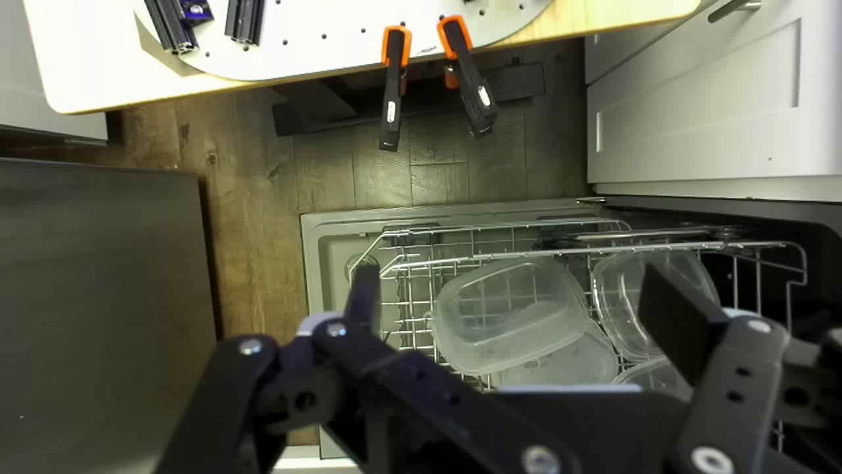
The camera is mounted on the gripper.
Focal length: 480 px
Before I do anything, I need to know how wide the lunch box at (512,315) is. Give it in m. 0.150 m
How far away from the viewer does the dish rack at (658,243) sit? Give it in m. 0.648 m
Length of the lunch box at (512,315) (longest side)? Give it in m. 0.218 m
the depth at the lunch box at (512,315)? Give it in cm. 66.7 cm
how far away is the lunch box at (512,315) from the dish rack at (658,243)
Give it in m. 0.217 m
